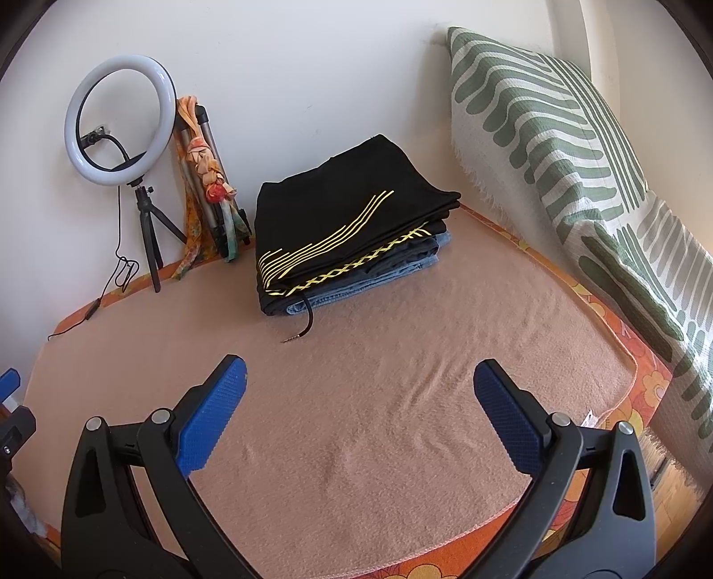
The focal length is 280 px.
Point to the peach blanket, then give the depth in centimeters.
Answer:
[357, 428], 21.7 centimeters

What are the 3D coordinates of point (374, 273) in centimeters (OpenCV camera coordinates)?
(2.0, -1.2, 34.3)

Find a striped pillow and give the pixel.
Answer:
(579, 147)

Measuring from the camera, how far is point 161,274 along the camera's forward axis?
1.647ft

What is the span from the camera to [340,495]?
0.552 feet

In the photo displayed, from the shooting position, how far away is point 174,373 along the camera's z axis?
28.1cm

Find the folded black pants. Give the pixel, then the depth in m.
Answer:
(352, 214), 0.346 m

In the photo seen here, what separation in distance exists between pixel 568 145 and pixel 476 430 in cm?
53.5

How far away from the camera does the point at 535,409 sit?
0.221 ft

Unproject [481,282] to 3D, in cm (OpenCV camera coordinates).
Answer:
(16.4, -0.1, 34.3)

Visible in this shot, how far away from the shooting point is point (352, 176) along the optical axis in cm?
39.6

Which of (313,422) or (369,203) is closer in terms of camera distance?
(313,422)

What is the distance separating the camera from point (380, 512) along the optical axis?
153 millimetres

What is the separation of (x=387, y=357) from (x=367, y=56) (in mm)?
578

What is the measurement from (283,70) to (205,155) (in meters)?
0.233

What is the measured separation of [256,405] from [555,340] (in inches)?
12.93

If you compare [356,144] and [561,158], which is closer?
[561,158]

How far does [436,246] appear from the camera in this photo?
36.0 cm

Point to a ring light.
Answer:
[118, 118]

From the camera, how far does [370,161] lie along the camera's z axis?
389mm

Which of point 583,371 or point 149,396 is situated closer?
point 583,371
